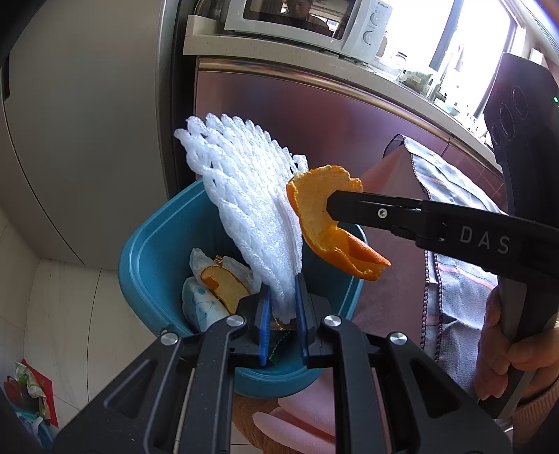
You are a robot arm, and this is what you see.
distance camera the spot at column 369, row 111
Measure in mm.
412 millimeters

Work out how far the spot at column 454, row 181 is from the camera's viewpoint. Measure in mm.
261 millimeters

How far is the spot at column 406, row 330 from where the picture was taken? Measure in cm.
14.1 centimeters

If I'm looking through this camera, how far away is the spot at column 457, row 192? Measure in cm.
23.3 centimeters

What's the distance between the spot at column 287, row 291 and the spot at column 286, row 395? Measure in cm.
7.4 centimeters

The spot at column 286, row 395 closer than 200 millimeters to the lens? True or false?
True

